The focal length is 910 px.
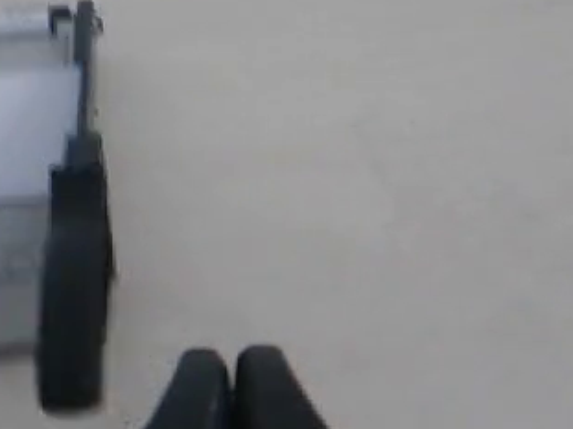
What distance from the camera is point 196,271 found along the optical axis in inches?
16.14

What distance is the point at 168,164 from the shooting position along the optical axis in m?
0.478

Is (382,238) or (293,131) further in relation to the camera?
(293,131)

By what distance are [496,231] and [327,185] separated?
8.6cm

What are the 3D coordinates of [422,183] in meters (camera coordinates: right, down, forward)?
(0.068, -0.016, 0.460)

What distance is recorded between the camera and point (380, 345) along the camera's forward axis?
372mm

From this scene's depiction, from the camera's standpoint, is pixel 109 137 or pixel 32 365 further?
pixel 109 137

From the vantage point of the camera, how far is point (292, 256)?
0.416 m

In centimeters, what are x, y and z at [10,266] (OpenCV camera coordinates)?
(-10.9, 2.0, 35.6)

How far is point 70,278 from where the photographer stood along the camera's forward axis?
0.930ft

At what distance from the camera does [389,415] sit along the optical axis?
34.5 centimetres

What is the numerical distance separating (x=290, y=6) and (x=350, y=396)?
1.146 feet

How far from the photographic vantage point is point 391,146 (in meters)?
0.485

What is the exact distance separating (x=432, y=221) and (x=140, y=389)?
16.1cm

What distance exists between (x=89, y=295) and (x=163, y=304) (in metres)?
0.114

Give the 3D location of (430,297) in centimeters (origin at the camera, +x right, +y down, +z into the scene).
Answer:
(6.1, 3.5, 39.4)

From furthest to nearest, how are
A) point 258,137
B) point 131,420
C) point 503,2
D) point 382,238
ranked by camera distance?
point 503,2 → point 258,137 → point 382,238 → point 131,420

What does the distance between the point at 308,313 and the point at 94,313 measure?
130 millimetres

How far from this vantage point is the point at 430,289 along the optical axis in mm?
398

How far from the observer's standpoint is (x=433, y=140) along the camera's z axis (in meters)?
0.489

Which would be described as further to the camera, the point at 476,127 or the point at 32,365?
the point at 476,127

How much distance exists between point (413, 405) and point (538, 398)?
46mm

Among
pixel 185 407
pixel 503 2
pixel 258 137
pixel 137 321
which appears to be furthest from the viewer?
pixel 503 2
